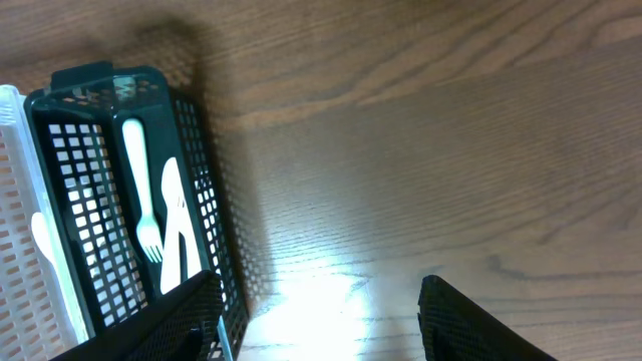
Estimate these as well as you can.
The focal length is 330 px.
How far ahead along the tool axis is the fork @ x=147, y=232 from the TCP?
Approximately 220 mm

What direction, left or right, puts the gripper in line with the fork @ x=147, y=232?
Left

